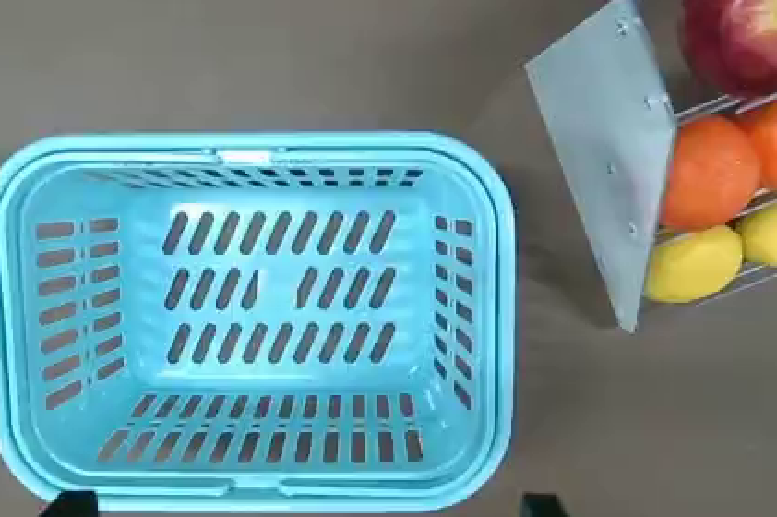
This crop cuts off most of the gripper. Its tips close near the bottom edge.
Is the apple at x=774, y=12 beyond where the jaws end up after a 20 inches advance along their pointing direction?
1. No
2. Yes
1
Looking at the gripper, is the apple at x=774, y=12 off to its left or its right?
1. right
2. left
1
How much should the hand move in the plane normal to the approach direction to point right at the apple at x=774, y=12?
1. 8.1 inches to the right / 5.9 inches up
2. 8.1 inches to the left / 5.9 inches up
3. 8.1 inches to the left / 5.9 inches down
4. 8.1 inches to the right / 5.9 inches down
1
